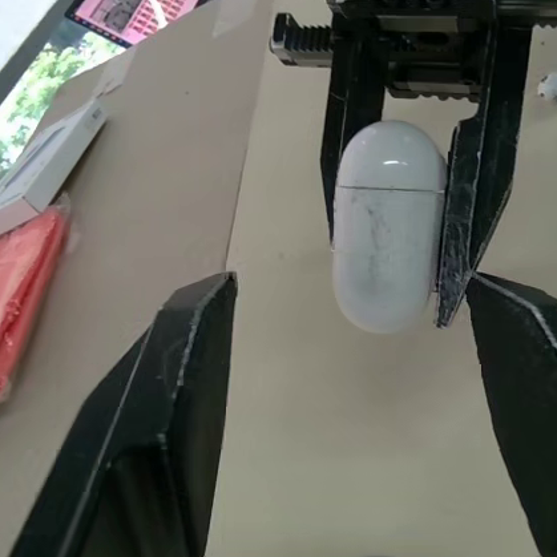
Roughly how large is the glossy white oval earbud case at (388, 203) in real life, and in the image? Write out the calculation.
Actual size ≈ 4.8 cm
Edges: (375, 331), (397, 121)
Apparent size = √((397 − 375)² + (331 − 121)²) = 211 px
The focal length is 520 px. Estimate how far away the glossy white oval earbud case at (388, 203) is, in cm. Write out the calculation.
Depth = focal length × actual size ÷ apparent size = 520 × 4.8 ÷ 211 = 11.8 cm
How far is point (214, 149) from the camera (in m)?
0.408
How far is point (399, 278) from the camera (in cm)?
11.5
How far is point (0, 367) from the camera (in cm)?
32.9
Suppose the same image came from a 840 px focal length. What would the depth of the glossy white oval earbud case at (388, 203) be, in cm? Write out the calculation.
Depth = focal length × actual size ÷ apparent size = 840 × 4.8 ÷ 211 = 19.1 cm
